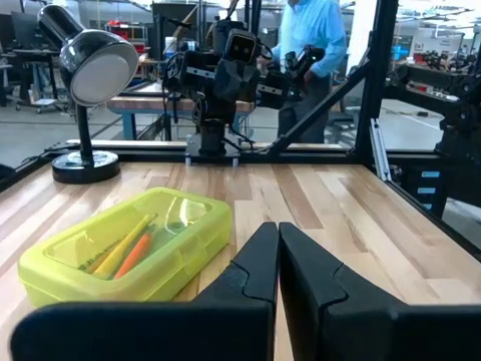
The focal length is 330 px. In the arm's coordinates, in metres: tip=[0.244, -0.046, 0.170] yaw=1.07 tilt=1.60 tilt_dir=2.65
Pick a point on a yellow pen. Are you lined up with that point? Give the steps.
Yellow pen: pixel (107, 264)
Going straight down, the gripper lands: below the picture
Offset right in the picture ≈ -0.175 m
Offset up in the picture ≈ 0.229 m
Picture right, in the arm's axes = (cos(yaw), sin(yaw)) = (cos(1.07), sin(1.07)) = (0.480, 0.877)
Picture up, in the arm's axes = (-sin(yaw), cos(yaw)) = (-0.877, 0.480)
Move = offset right × picture right + offset up × picture up = -0.175 × (0.480, 0.877) + 0.229 × (-0.877, 0.480) = (-0.285, -0.044) m
New position = tip + move = (0.244, -0.046) + (-0.285, -0.044) = (-0.041, -0.090) m
Length of the move = √((-0.285)² + (-0.044)²) = 0.288 m
Lined up (within 0.02 m)? 0.288 ≥ 0.02, so no
